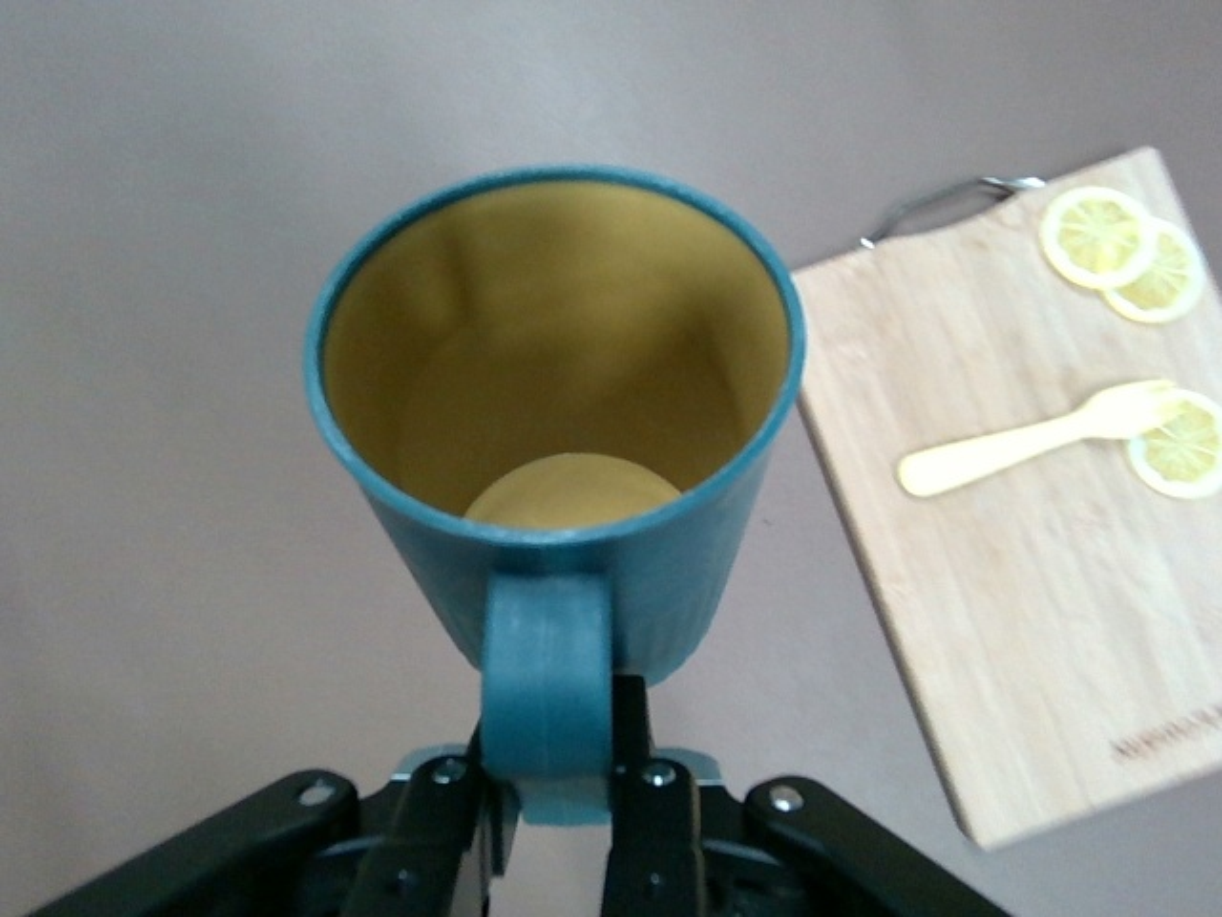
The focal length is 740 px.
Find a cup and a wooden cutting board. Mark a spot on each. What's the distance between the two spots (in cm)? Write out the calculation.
Cup: pixel (554, 358), depth ≈ 16.4 cm
Wooden cutting board: pixel (1051, 591), depth ≈ 40.0 cm
Offset in the image plane ≈ 26.6 cm
Depth offset = 40.0 - 16.4 = 23.6 cm
Straight-line distance = sqrt(offset in the image plane^2 + depth offset^2) = sqrt(26.6^2 + 23.6^2) = 35.6 cm
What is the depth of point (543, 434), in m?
0.184
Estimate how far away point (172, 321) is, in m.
0.439
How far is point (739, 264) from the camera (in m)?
0.127
